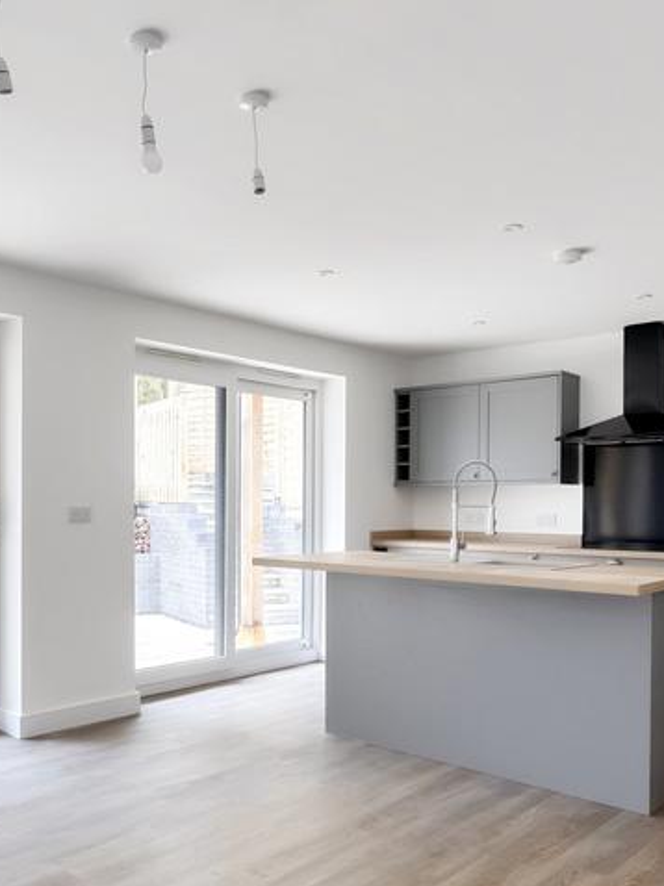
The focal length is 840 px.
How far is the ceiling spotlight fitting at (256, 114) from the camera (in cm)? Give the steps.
Edges: (258, 87), (258, 197)
Actual span ≈ 33.3 cm
Span in the image = 197 - 87 = 110 px
Depth = focal length × actual span / span in the image = 840 × 33.3 / 110 = 254.3 cm
